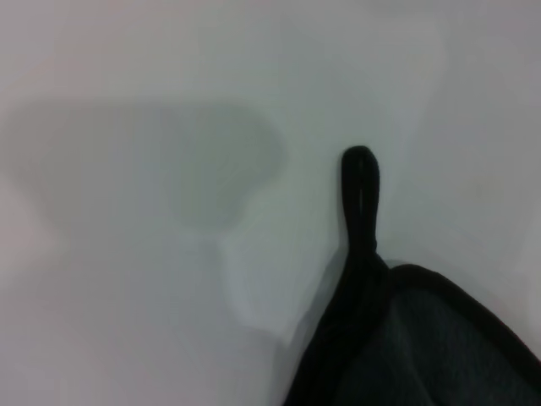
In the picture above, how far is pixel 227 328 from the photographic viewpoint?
0.194 m

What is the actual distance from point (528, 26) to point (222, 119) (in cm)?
14.8

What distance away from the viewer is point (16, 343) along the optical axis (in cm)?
18.1

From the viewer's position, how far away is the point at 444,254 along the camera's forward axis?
0.213 m

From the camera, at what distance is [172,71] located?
0.204 meters

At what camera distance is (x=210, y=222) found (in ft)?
0.651

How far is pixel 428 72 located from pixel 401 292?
0.313 feet

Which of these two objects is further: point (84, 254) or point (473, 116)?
point (473, 116)

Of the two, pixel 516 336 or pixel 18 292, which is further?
pixel 516 336

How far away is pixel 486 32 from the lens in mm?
232

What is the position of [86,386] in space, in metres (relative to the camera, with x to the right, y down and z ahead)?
(-0.063, 0.064, 0.183)

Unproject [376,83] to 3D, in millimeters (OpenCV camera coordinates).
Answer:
(47, -51, 218)

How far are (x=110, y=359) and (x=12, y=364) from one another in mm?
33

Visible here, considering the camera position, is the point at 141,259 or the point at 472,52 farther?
the point at 472,52

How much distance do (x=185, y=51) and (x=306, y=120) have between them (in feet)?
0.183

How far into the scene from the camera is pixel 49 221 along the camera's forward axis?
189mm

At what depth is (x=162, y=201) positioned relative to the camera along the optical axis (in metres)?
0.197

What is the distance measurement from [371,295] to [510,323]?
62 mm

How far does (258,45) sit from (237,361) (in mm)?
126

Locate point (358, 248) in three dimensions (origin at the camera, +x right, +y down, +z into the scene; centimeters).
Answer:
(3.7, 1.7, 20.4)

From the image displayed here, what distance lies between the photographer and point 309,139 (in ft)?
0.688
